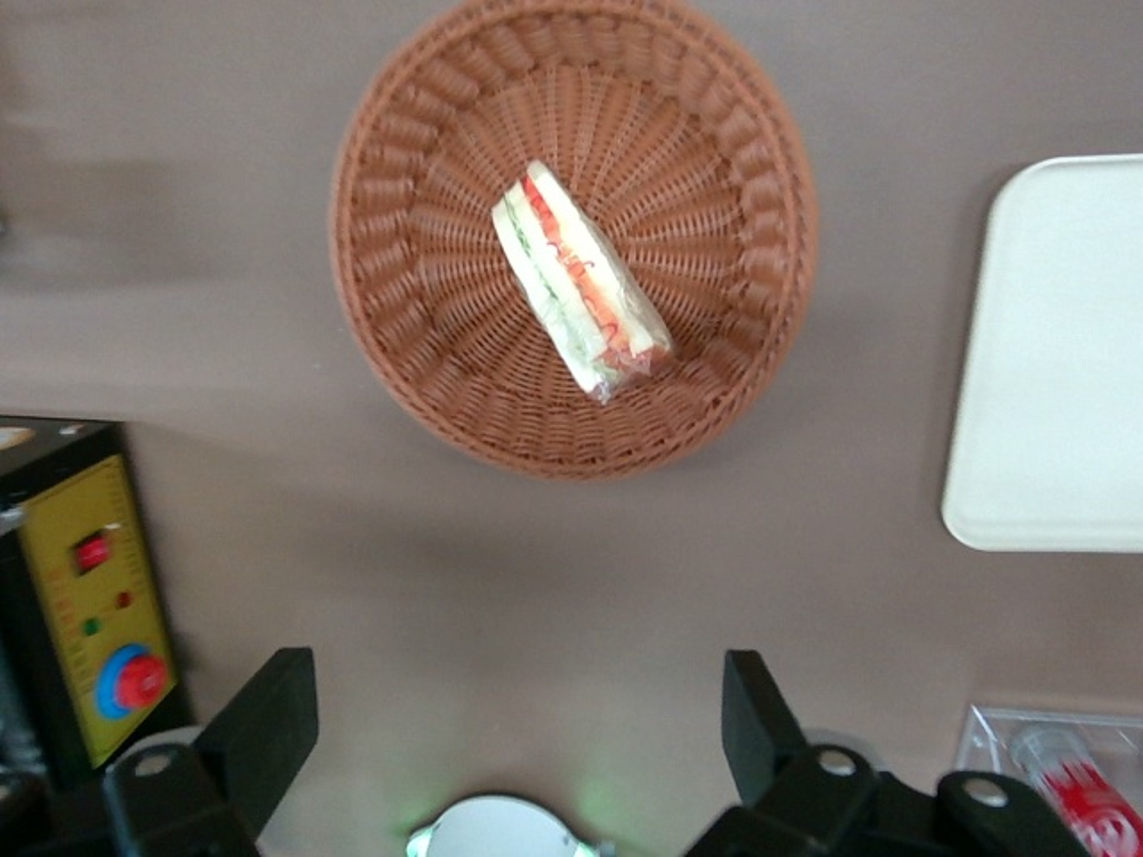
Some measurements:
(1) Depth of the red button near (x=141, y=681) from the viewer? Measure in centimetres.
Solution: 57 centimetres or so.
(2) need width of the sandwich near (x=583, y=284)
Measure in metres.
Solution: Approximately 0.06 metres.
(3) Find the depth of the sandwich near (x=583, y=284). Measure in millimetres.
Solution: 381 millimetres, roughly.
